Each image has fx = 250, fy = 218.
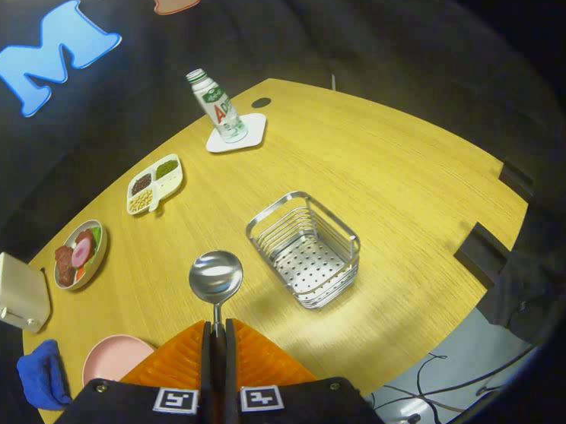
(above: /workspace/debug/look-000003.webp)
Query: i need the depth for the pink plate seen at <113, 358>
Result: Close to 0.233 m.
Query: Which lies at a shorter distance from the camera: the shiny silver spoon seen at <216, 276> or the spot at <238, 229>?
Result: It looks like the shiny silver spoon seen at <216, 276> is nearer.
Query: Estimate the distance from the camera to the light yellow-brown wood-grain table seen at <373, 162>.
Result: Approximately 0.373 m.
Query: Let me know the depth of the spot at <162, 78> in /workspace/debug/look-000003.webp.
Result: The spot at <162, 78> in /workspace/debug/look-000003.webp sits about 0.538 m away.
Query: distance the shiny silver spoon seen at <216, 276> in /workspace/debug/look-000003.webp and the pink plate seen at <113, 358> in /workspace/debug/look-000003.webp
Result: Best guess: 0.281 m.
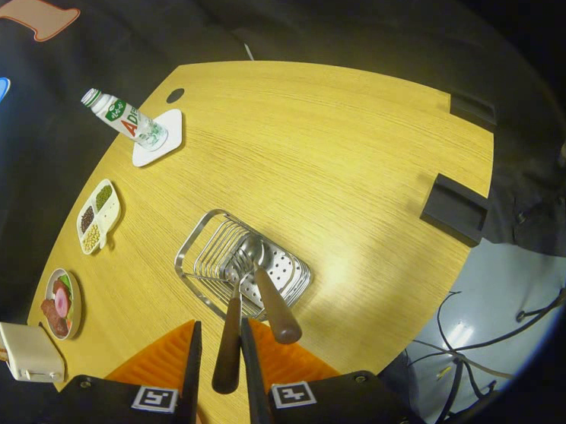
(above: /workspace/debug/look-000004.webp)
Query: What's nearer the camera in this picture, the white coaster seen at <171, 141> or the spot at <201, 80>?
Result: It's the white coaster seen at <171, 141>.
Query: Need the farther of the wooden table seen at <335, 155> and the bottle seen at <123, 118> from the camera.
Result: Farther: the bottle
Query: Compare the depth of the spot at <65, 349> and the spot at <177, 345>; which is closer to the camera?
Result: It's the spot at <177, 345>.
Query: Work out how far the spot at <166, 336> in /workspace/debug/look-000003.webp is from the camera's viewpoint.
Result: The camera is 0.259 m from the spot at <166, 336> in /workspace/debug/look-000003.webp.
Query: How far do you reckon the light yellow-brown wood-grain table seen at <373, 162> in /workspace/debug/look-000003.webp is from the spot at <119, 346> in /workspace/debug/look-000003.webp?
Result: Looks like 0.491 m.
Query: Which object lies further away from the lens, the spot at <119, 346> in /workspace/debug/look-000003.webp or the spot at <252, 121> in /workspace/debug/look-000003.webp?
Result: That would be the spot at <252, 121> in /workspace/debug/look-000003.webp.
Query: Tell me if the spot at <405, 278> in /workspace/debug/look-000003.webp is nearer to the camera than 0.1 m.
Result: No
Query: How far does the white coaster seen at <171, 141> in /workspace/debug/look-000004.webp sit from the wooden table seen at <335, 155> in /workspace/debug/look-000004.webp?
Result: Best guess: 0.305 m.
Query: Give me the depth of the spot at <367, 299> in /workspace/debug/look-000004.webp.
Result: It's about 0.220 m away.
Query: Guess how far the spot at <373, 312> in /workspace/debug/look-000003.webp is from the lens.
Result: 0.230 m or so.
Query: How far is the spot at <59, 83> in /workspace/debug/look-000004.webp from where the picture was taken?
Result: I'd estimate 0.347 m.
